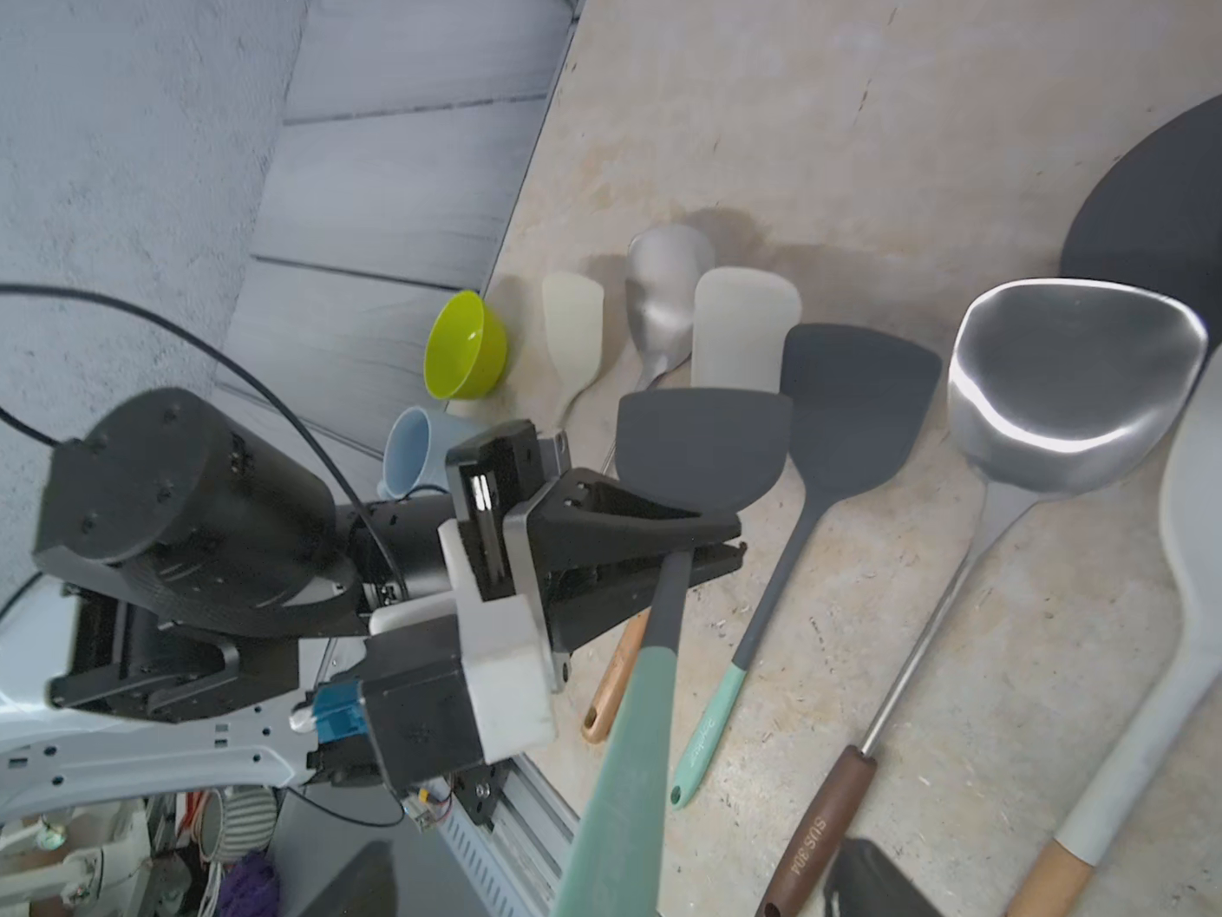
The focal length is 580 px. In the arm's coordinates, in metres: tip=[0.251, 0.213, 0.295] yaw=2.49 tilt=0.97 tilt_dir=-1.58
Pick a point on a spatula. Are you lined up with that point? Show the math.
Spatula: pixel (623, 769)
Spot straight below the gripper: (982, 739)
Gap right in the picture ≈ -0.019 m
Gap up in the picture ≈ 0.008 m, ignoring height (the point only appears below the landing spot because of the viewpoint)
Picture right, in the arm's axes = (cos(yaw), sin(yaw)) = (cos(2.49), sin(2.49)) = (-0.795, 0.606)
Picture up, in the arm's axes = (-sin(yaw), cos(yaw)) = (-0.606, -0.795)
Move = gap right × picture right + gap up × picture up = -0.019 × (-0.795, 0.606) + 0.008 × (-0.606, -0.795) = (0.010, -0.018) m
New position = tip + move = (0.251, 0.213) + (0.010, -0.018) = (0.261, 0.195) m
Distance to move = √(0.010² + (-0.018)²) = 0.021 m
Lined up (within 0.02 m)? 0.021 ≥ 0.02, so no
